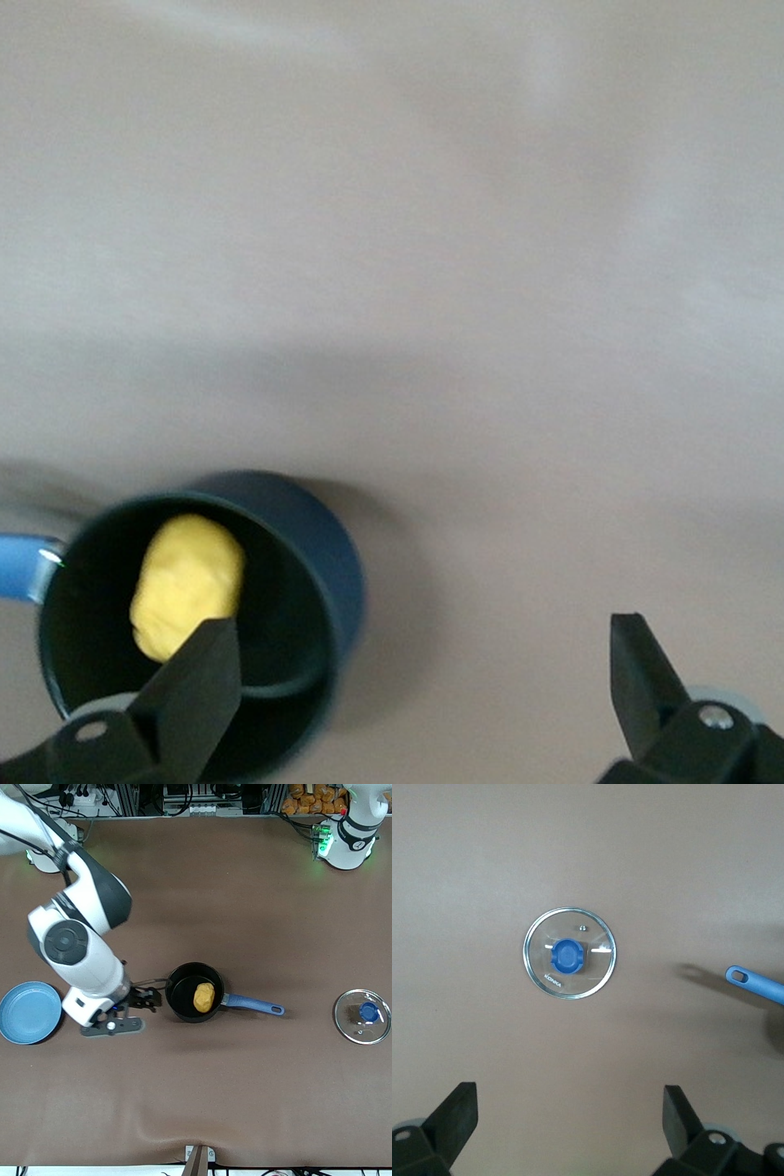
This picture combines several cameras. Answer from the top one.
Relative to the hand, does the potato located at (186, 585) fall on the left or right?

For the potato located at (186, 585), it's left.

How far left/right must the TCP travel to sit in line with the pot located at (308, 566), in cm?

That's 6.8 centimeters to the left.

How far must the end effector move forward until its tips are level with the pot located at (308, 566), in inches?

The pot located at (308, 566) is 6.0 inches ahead.

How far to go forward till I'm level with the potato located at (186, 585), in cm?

About 19.5 centimeters, forward only.

